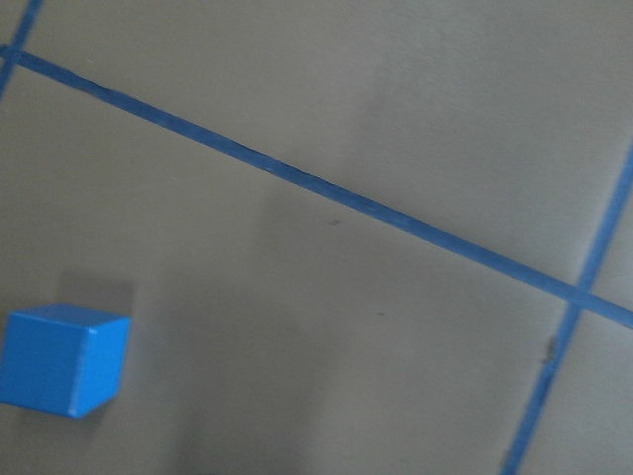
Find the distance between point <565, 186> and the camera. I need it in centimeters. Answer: 29.2
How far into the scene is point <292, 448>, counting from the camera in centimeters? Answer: 29.1
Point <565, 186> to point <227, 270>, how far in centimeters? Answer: 22.3
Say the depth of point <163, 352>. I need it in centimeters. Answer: 29.6
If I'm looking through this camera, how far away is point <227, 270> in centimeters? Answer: 29.6
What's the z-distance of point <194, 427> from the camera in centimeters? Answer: 29.4
